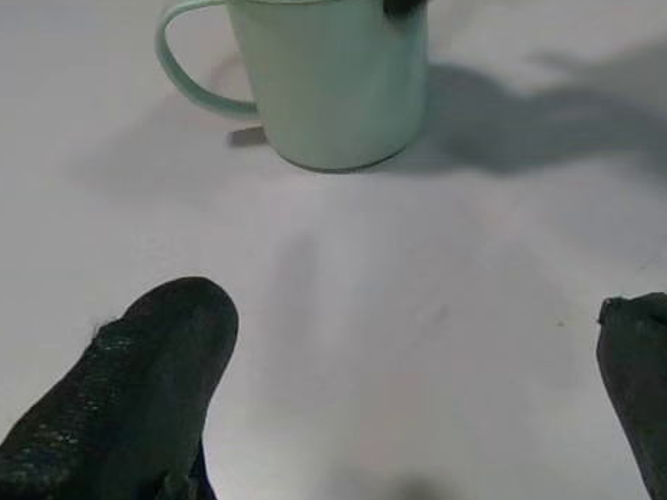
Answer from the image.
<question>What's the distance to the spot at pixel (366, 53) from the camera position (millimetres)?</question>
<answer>218 millimetres</answer>
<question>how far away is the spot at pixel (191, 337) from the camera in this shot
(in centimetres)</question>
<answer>8.0 centimetres</answer>
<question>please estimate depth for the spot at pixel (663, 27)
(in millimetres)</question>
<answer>295 millimetres</answer>
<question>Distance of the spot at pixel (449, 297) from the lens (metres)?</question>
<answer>0.212 metres</answer>
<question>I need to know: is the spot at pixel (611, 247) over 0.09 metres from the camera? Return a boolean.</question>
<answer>true</answer>
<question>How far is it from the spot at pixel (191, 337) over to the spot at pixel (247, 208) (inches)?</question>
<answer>7.1 inches</answer>
